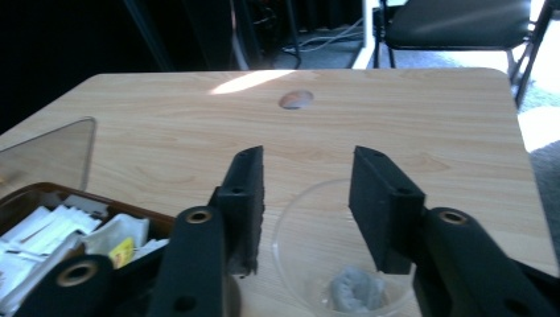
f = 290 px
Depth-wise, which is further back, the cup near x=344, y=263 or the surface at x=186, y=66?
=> surface at x=186, y=66
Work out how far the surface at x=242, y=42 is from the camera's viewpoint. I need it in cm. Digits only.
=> 158
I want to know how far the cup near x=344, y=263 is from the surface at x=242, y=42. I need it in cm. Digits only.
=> 157
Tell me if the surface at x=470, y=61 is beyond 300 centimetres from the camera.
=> no
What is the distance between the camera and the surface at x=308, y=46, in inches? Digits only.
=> 78
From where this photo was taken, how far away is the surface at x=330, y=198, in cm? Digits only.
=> 26
